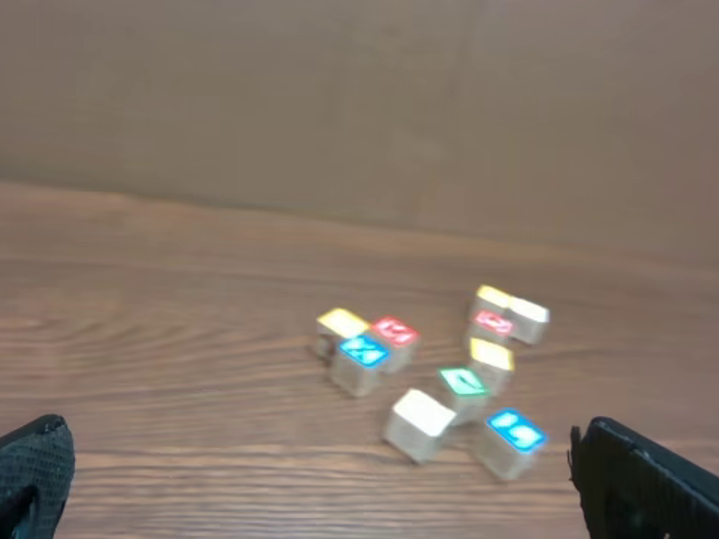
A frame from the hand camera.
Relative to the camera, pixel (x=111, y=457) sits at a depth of 26.5 centimeters.
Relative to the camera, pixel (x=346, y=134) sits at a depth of 60.3 centimeters.
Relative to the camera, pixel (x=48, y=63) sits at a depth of 48.2 centimeters.
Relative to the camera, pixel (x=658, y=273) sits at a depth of 77.6 centimeters.
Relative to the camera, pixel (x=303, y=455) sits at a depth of 30.4 centimeters.
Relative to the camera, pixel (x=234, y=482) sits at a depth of 27.4 centimeters.
